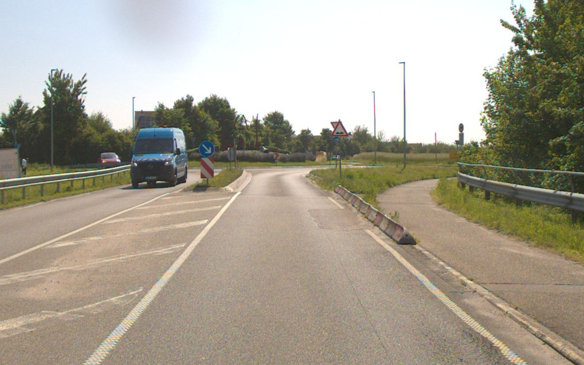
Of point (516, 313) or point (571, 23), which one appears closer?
point (516, 313)

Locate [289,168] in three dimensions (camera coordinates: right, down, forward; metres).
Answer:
(-0.21, -1.15, 66.83)

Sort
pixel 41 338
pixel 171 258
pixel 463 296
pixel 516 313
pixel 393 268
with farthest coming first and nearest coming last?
pixel 171 258, pixel 393 268, pixel 463 296, pixel 516 313, pixel 41 338

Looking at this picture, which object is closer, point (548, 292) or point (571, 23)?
point (548, 292)

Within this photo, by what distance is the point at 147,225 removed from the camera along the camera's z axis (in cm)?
1606

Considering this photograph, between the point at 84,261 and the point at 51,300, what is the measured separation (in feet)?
9.57

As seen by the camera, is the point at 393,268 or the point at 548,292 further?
the point at 393,268

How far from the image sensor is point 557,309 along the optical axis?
760 cm

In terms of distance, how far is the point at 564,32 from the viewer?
19.9m

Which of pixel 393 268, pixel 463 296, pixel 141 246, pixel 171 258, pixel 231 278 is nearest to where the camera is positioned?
pixel 463 296

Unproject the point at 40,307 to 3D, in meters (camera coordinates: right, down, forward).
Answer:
(-2.47, 1.17, 7.82)

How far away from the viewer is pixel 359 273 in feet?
33.0

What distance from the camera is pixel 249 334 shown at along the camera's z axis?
667 centimetres

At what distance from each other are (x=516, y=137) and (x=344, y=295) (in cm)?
1615

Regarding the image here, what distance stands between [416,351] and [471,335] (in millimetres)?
731

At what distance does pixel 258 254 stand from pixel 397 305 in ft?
13.6

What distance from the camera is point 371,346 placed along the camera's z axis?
6399mm

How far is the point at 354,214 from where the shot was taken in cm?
1927

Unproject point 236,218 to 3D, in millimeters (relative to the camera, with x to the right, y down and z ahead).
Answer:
(-1263, 767, 17877)

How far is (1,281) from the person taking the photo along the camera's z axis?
9.36 meters

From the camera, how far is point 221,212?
1918 cm

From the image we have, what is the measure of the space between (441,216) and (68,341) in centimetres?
1416

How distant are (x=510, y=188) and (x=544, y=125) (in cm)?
412
